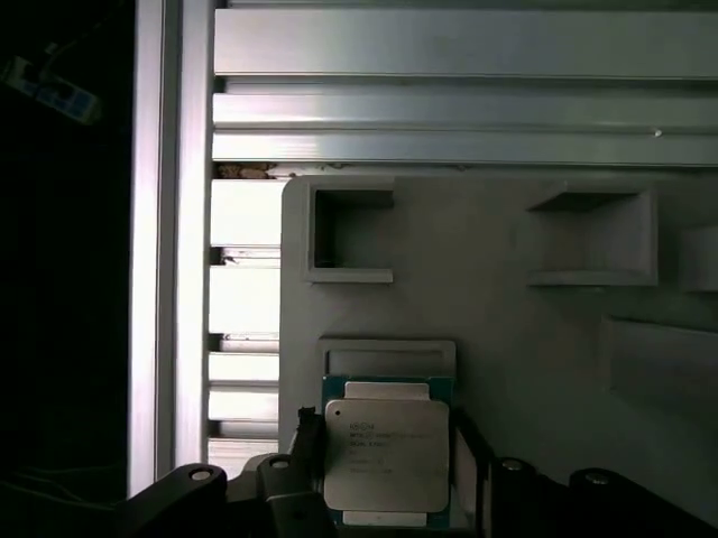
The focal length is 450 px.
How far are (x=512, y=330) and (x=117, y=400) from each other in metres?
1.085

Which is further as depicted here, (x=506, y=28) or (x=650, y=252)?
(x=506, y=28)

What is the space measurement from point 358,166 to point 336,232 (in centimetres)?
3.4

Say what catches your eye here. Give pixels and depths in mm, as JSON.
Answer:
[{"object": "cpu", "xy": [387, 460], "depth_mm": 150}, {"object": "ribbed aluminium table", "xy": [450, 112], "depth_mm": 203}, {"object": "flat grey fixture plate", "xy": [506, 337], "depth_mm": 195}]

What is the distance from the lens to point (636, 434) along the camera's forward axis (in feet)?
0.635

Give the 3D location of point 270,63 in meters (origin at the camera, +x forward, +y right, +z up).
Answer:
(0.205, -0.040, 0.099)

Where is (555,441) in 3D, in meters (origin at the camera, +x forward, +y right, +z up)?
(0.194, 0.088, -0.072)

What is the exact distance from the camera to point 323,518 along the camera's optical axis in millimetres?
83

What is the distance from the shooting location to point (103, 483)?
1044 mm

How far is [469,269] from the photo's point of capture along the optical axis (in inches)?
7.70

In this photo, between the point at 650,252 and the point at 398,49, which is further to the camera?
the point at 398,49

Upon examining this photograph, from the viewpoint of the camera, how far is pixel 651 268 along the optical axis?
0.155m

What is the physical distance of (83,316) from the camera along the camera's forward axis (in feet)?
3.382

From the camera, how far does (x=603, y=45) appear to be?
0.201 m

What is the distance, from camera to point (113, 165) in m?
1.025

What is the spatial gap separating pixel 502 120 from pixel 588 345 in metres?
0.108

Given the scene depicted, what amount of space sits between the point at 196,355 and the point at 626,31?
246 mm

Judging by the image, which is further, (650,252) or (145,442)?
(145,442)
